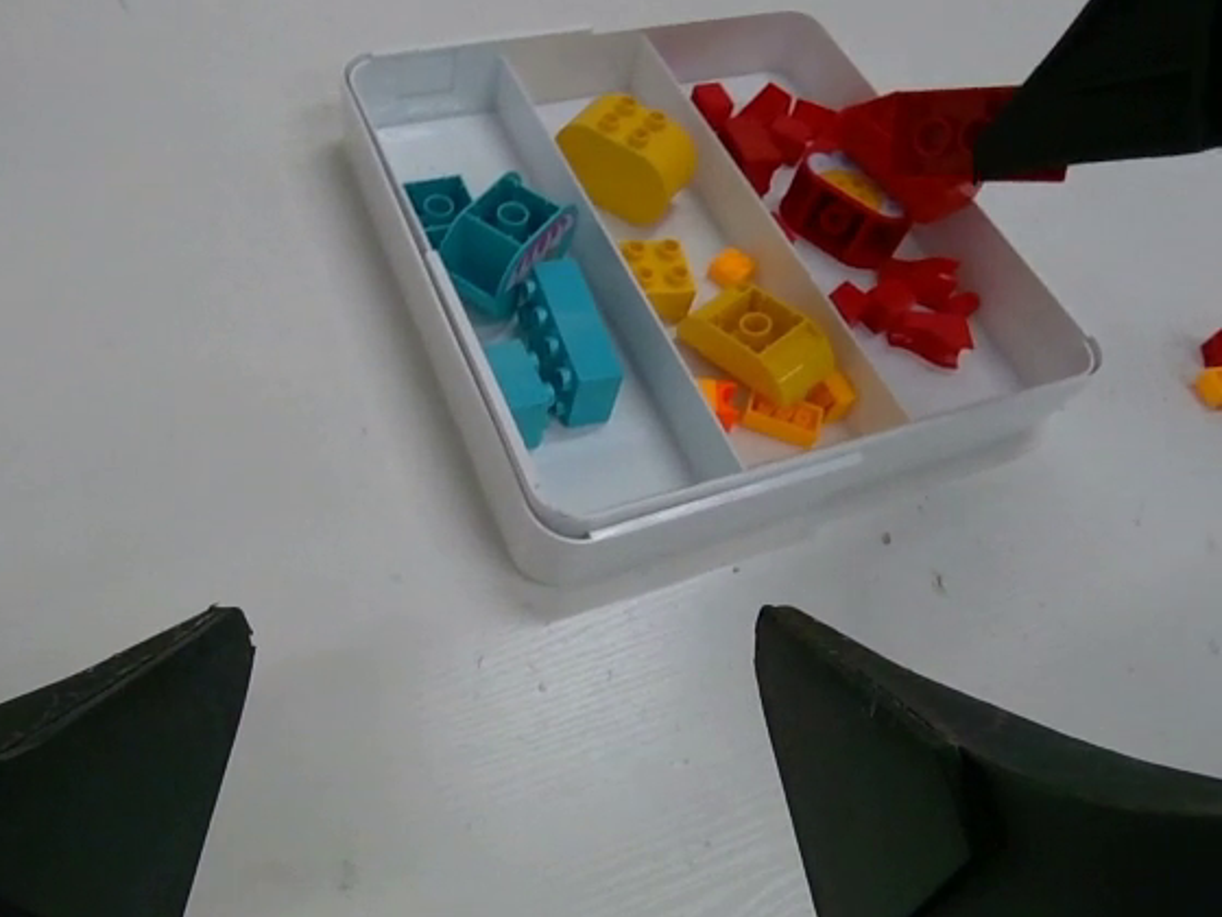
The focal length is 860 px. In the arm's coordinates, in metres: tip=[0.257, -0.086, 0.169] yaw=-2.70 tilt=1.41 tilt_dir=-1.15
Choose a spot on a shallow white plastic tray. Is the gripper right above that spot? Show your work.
Shallow white plastic tray: at (415, 132)
Where the gripper would land: (464, 811)
Offset right in the image ≈ -0.035 m
Offset up in the image ≈ 0.328 m
Image right, in the arm's axes = (cos(yaw), sin(yaw)) = (cos(-2.70), sin(-2.70)) = (-0.904, -0.427)
Image up, in the arm's axes = (-sin(yaw), cos(yaw)) = (0.427, -0.904)
Move = offset right * image right + offset up * image up = -0.035 * (-0.904, -0.427) + 0.328 * (0.427, -0.904) = (0.172, -0.282) m
New position = tip + move = (0.257, -0.086) + (0.172, -0.282) = (0.429, -0.368) m
Distance to move = sqrt(0.172^2 + (-0.282)^2) = 0.330 m
Lined up (within 0.02 m)? 0.330 >= 0.02, so no
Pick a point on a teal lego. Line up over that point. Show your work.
Teal lego: at (511, 230)
Where the gripper would land: (464, 811)
Offset right in the image ≈ 0.010 m
Offset up in the image ≈ 0.221 m
Image right, in the arm's axes = (cos(yaw), sin(yaw)) = (cos(-2.70), sin(-2.70)) = (-0.904, -0.427)
Image up, in the arm's axes = (-sin(yaw), cos(yaw)) = (0.427, -0.904)
Move = offset right * image right + offset up * image up = 0.010 * (-0.904, -0.427) + 0.221 * (0.427, -0.904) = (0.085, -0.204) m
New position = tip + move = (0.257, -0.086) + (0.085, -0.204) = (0.342, -0.290) m
Distance to move = sqrt(0.085^2 + (-0.204)^2) = 0.221 m
Lined up before the move (within 0.02 m)? 0.221 >= 0.02, so no
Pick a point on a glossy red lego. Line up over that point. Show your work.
Glossy red lego: at (856, 234)
Where the gripper would land: (464, 811)
Offset right in the image ≈ 0.179 m
Offset up in the image ≈ 0.265 m
Image right, in the arm's axes = (cos(yaw), sin(yaw)) = (cos(-2.70), sin(-2.70)) = (-0.904, -0.427)
Image up, in the arm's axes = (-sin(yaw), cos(yaw)) = (0.427, -0.904)
Move = offset right * image right + offset up * image up = 0.179 * (-0.904, -0.427) + 0.265 * (0.427, -0.904) = (-0.049, -0.316) m
New position = tip + move = (0.257, -0.086) + (-0.049, -0.316) = (0.208, -0.402) m
Distance to move = sqrt((-0.049)^2 + (-0.316)^2) = 0.320 m
Lined up before the move (within 0.02 m)? 0.320 >= 0.02, so no
